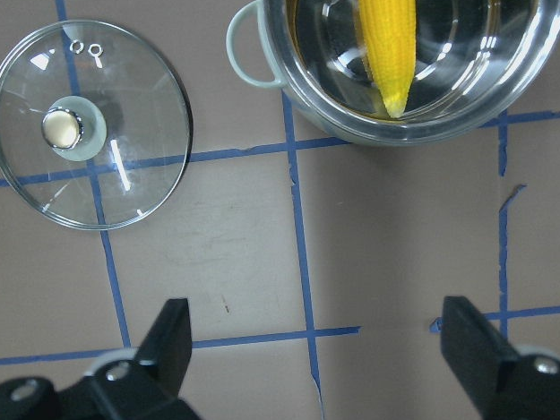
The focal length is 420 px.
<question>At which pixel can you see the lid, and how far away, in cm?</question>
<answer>(126,173), 49.2 cm</answer>
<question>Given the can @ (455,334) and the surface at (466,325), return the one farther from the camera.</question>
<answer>No can in view, so I can't say.</answer>
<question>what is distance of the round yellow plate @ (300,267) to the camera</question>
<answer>No round yellow plate in view, so I can't say.</answer>
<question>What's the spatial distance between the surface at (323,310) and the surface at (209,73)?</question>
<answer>Somewhere around 30.8 cm.</answer>
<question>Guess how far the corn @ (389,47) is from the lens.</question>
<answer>It's about 37.2 cm away.</answer>
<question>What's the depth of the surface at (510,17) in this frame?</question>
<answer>The surface at (510,17) sits about 34.6 cm away.</answer>
